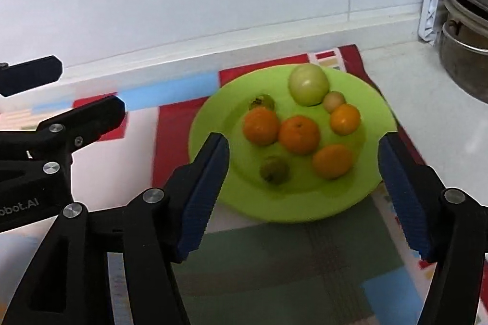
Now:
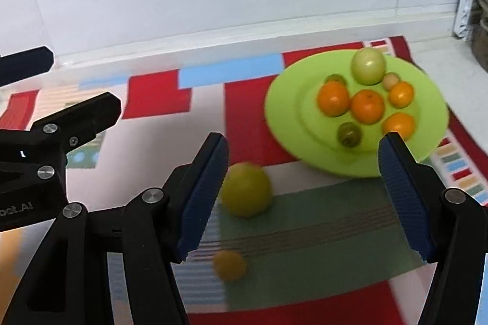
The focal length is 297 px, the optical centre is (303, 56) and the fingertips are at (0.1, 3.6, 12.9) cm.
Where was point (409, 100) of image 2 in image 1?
[354, 125]
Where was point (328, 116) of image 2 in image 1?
[256, 146]
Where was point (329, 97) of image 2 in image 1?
[254, 125]
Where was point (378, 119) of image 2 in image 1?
[311, 151]
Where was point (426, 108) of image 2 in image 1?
[371, 136]
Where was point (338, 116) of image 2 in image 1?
[266, 146]
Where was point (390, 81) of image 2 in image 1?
[332, 102]
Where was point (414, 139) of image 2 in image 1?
[354, 173]
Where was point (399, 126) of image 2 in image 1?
[337, 159]
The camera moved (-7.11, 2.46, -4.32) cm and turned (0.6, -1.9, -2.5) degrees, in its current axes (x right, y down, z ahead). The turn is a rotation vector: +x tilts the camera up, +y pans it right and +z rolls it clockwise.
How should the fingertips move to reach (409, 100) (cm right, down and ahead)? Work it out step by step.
Same point in image 1: (354, 125)
Lens distortion: too large to triangulate
Depth by eye: about 34.1 cm
Right of the camera: about 12.9 cm
Down from the camera: about 5.2 cm
Offset = (right, down, depth) - fingertips = (12.9, 5.2, 34.1) - (0.1, 3.6, 12.9) = (12.8, 1.6, 21.2) cm
Would closing now pinch that exact spot? no
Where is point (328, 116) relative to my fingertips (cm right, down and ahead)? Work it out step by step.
Same point in image 1: (256, 146)
Lens distortion: small
Corrected for the turn = (256, 146) rotated by (-0.6, 1.9, 2.5) degrees = (262, 147)
Parallax in x = 262 - 328 = -66 px
Pixels from centre = 262 - 303 = -41 px
Depth = (focal length * move right - pixels from centre * move ahead) / parallax = (297 * (-7.11) - (-41) * (-4.32)) / (-66) = (-2111.67 - 177.12) / (-66) = -2288.79 / (-66) = 34.7 cm
Right of the camera = (x - centre x) * depth / focal length = (328 - 303) * 34.7 / 297 = 2.9 cm
Down from the camera = (y - centre y) * depth / focal length = (116 - 56) * 34.7 / 297 = 7.0 cm
Offset = (right, down, depth) - fingertips = (2.9, 7.0, 34.7) - (0.1, 3.6, 12.9) = (2.8, 3.4, 21.8) cm
Would closing now pinch that exact spot? no
